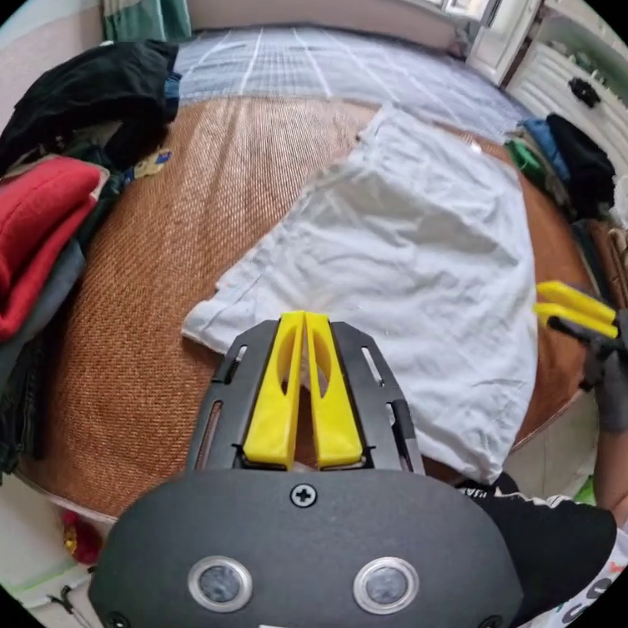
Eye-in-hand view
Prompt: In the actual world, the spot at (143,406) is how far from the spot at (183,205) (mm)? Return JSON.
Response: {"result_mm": 521}

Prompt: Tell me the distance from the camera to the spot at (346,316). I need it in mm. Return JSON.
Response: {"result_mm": 499}

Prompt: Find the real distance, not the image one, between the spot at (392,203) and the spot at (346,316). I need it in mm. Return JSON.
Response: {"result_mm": 415}

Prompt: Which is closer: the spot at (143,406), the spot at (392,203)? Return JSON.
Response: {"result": "spot at (143,406)"}

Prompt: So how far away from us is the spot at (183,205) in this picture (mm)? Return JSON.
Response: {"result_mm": 554}

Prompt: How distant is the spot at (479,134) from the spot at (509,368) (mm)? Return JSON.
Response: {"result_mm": 1494}

